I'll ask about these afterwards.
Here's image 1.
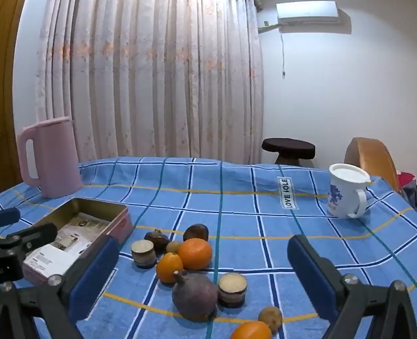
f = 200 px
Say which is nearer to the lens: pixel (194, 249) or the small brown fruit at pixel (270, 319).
small brown fruit at pixel (270, 319)
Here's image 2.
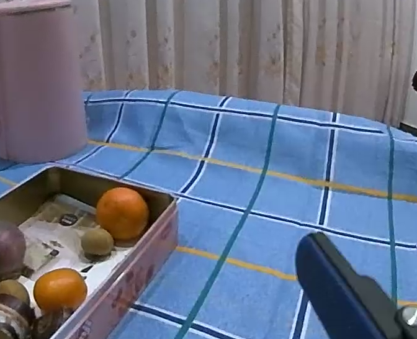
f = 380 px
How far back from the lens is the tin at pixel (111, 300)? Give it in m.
0.24
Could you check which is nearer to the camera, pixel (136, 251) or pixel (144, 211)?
pixel (136, 251)
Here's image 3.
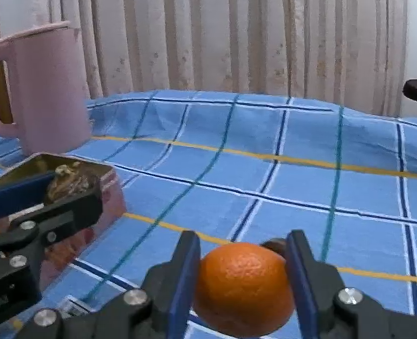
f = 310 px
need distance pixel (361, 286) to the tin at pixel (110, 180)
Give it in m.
0.24
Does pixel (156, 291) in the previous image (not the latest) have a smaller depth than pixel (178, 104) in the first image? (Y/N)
Y
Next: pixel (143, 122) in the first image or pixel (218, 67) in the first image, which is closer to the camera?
pixel (143, 122) in the first image
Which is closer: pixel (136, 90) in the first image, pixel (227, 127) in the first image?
pixel (136, 90) in the first image
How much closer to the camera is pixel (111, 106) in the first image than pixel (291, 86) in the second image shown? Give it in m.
0.53
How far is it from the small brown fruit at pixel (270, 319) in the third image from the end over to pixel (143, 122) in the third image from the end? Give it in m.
1.41
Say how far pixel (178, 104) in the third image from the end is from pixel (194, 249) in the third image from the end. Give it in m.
1.41
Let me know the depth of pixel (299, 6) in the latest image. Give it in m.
1.34
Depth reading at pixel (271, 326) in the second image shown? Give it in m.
0.26
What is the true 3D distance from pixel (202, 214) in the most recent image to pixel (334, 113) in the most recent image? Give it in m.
0.21
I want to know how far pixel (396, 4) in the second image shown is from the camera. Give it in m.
2.01
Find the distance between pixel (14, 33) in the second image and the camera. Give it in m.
0.40
